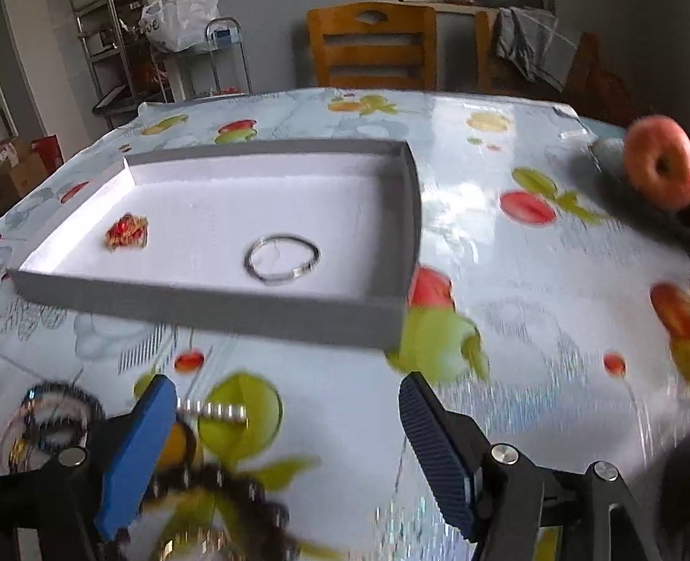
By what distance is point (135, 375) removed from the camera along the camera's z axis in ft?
0.603

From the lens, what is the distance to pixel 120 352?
196 millimetres

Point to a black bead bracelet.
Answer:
[270, 528]

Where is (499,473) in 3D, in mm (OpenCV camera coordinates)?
(36, 41, 71)

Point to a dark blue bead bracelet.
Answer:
[62, 396]

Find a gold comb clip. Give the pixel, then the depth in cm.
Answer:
[215, 411], 16.6 cm

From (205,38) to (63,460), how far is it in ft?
4.303

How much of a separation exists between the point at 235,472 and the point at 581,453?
0.532 feet

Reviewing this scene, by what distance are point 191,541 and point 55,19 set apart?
2783 mm

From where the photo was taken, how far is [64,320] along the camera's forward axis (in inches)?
8.53

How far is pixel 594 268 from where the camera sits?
23.4 centimetres

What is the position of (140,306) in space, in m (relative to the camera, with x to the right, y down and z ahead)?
(-0.120, 0.015, 0.200)

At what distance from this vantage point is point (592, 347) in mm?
186

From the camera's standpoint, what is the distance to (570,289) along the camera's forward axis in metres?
0.221

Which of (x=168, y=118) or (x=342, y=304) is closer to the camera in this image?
(x=342, y=304)

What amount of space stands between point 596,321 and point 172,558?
258 millimetres

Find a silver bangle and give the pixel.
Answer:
(282, 258)

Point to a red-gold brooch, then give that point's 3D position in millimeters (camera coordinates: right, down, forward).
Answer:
[126, 232], at (-173, -39, 265)

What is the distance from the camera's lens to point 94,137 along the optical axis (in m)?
2.075

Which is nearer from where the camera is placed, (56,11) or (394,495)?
(394,495)

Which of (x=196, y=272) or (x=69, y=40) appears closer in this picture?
(x=196, y=272)

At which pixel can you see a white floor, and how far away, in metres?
(205, 243), 0.269 metres

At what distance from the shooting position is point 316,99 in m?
0.539
